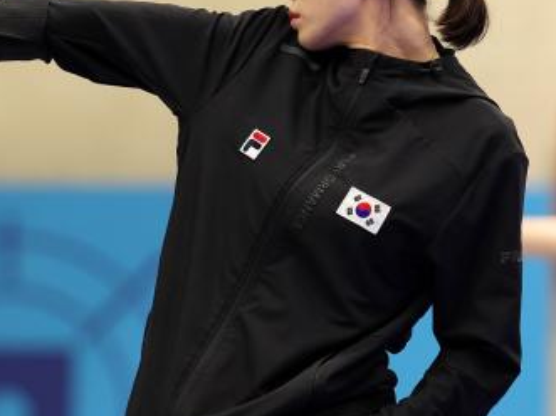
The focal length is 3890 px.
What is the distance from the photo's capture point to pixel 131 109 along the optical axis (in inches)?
585

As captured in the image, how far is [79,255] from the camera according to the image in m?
13.9

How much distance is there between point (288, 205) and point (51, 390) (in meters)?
8.58

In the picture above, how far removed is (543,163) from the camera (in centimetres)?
1557

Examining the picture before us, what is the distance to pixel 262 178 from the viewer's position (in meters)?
5.34

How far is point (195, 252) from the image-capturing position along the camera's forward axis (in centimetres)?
534

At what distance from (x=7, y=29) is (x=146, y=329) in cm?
52

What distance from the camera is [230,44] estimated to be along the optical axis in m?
5.64

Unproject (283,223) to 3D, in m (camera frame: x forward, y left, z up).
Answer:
(5.30, -0.01, -0.02)

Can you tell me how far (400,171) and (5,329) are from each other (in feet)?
27.9

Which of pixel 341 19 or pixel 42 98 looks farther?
pixel 42 98

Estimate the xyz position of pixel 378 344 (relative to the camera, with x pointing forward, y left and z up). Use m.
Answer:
(5.33, -0.14, -0.19)

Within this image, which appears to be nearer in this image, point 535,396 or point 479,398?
point 479,398

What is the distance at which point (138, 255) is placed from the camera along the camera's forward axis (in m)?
13.9

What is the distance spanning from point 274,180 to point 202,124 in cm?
22

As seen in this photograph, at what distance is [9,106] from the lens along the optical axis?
14.8 m

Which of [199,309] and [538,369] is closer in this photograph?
[199,309]

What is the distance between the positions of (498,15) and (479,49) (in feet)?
0.59

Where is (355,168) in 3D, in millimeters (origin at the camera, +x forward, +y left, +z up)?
(5361, -106, 54)

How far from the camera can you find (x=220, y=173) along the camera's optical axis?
17.7 feet

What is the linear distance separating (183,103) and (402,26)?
1.10 feet
